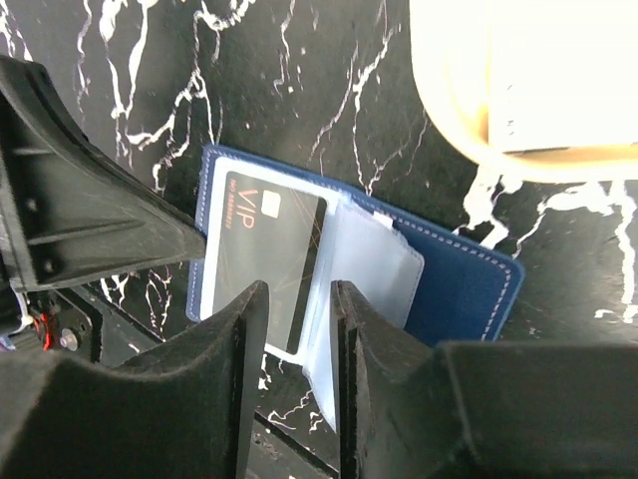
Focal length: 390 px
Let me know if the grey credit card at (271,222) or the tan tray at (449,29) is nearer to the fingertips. the grey credit card
